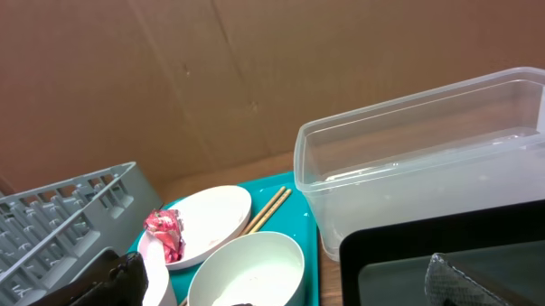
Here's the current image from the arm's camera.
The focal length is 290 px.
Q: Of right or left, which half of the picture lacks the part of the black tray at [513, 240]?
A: left
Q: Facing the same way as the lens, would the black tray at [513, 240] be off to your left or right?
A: right
